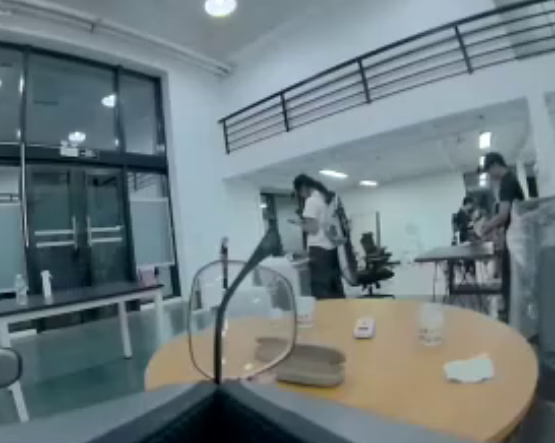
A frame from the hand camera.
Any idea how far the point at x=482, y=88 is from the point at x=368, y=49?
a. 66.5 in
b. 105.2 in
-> a. 66.5 in
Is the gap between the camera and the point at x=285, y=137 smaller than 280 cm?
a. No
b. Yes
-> a. No
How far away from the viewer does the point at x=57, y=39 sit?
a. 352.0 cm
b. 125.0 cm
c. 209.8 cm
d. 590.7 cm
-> a. 352.0 cm
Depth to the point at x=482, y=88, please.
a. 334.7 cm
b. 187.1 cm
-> a. 334.7 cm
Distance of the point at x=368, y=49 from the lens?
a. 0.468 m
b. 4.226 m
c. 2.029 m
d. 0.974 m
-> b. 4.226 m
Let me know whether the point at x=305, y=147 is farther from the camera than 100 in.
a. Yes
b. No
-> a. Yes
